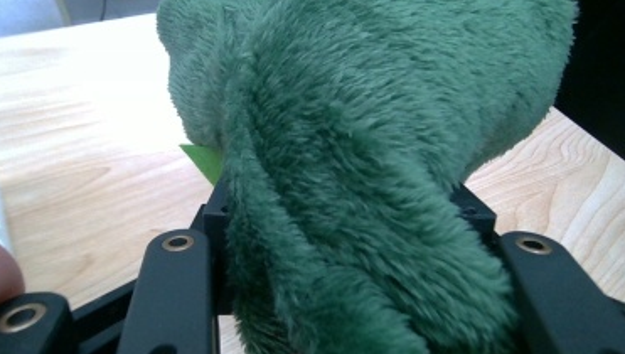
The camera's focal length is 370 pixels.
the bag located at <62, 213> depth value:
Not found
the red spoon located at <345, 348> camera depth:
Red spoon not visible
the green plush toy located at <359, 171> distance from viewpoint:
6.5 cm
